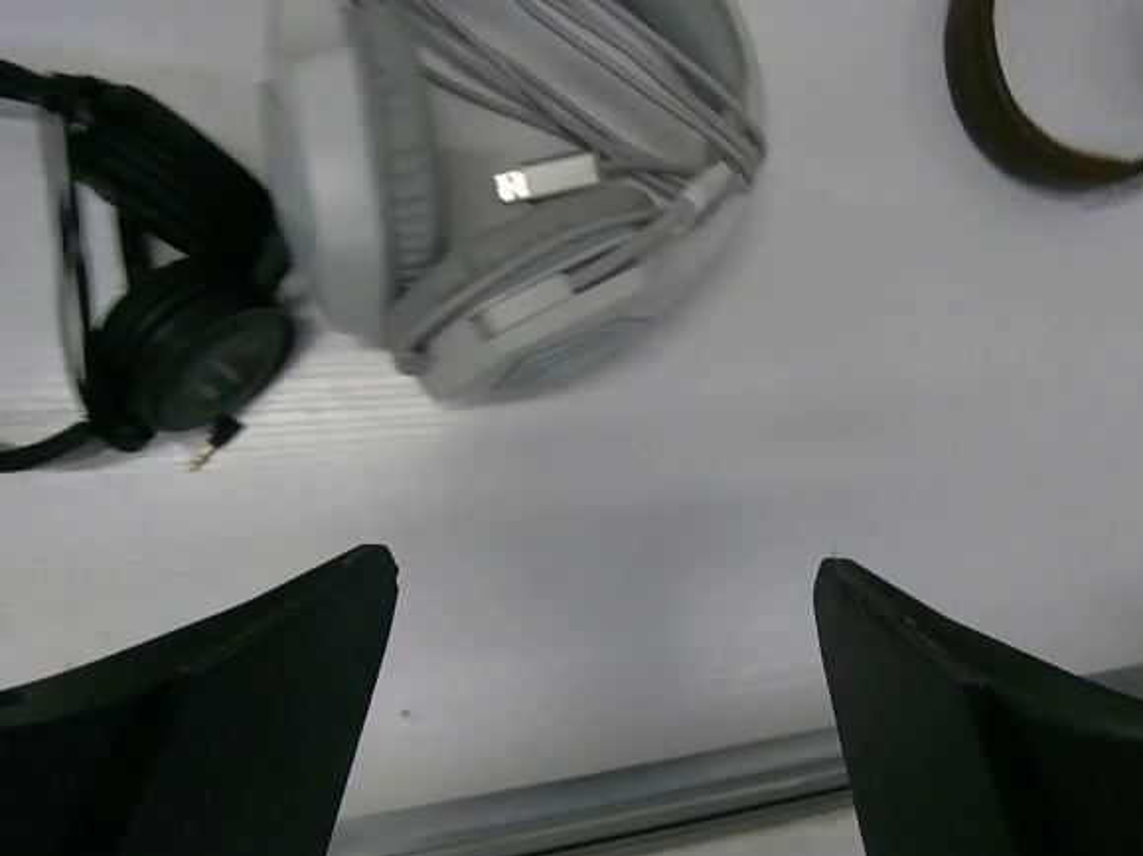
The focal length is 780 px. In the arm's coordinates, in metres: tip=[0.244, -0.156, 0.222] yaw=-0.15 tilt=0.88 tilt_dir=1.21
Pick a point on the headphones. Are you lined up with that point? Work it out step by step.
Headphones: pixel (502, 314)
Where the gripper would land, going straight down: (507, 501)
Offset right in the picture ~ -0.009 m
Offset up in the picture ~ 0.067 m
Picture right, in the arm's axes = (cos(yaw), sin(yaw)) = (cos(-0.15), sin(-0.15)) = (0.989, -0.149)
Picture up, in the arm's axes = (-sin(yaw), cos(yaw)) = (0.149, 0.989)
Move = offset right * picture right + offset up * picture up = -0.009 * (0.989, -0.149) + 0.067 * (0.149, 0.989) = (0.001, 0.068) m
Target = tip + move = (0.244, -0.156) + (0.001, 0.068) = (0.245, -0.088) m
Distance to move = sqrt(0.001**2 + 0.068**2) = 0.068 m
Lined up (within 0.02 m)? 0.068 >= 0.02, so no
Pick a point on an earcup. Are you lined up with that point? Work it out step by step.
Earcup: pixel (401, 113)
Where the gripper would land, going straight down: (507, 501)
Offset right in the picture ~ -0.042 m
Offset up in the picture ~ 0.132 m
Picture right, in the arm's axes = (cos(yaw), sin(yaw)) = (cos(-0.15), sin(-0.15)) = (0.989, -0.149)
Picture up, in the arm's axes = (-sin(yaw), cos(yaw)) = (0.149, 0.989)
Move = offset right * picture right + offset up * picture up = -0.042 * (0.989, -0.149) + 0.132 * (0.149, 0.989) = (-0.022, 0.137) m
Target = tip + move = (0.244, -0.156) + (-0.022, 0.137) = (0.222, -0.019) m
Distance to move = sqrt((-0.022)**2 + 0.137**2) = 0.139 m
Lined up (within 0.02 m)? 0.139 >= 0.02, so no
